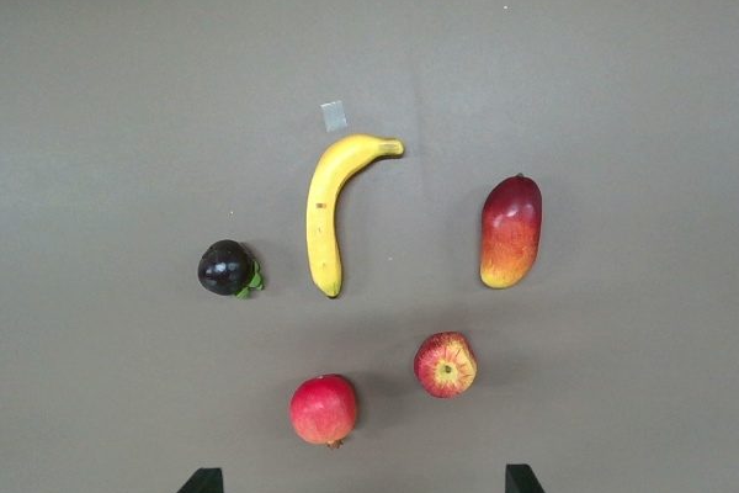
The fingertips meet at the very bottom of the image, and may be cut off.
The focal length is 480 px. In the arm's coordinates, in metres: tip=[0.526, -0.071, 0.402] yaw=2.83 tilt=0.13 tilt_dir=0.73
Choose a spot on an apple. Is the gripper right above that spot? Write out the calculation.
Apple: at (446, 365)
Going straight down, the gripper lands at: (412, 279)
Error right in the image ≈ 0.038 m
Error up in the image ≈ -0.085 m
Image right, in the arm's axes = (cos(yaw), sin(yaw)) = (cos(2.83), sin(2.83)) = (-0.952, 0.307)
Image up, in the arm's axes = (-sin(yaw), cos(yaw)) = (-0.307, -0.952)
Move = error right · image right + error up · image up = 0.038 · (-0.952, 0.307) + (-0.085) · (-0.307, -0.952) = (-0.010, 0.093) m
New position = tip + move = (0.526, -0.071) + (-0.010, 0.093) = (0.516, 0.022) m
Distance to move = √((-0.010)² + 0.093²) = 0.094 m
Lined up (within 0.02 m)? 0.094 ≥ 0.02, so no
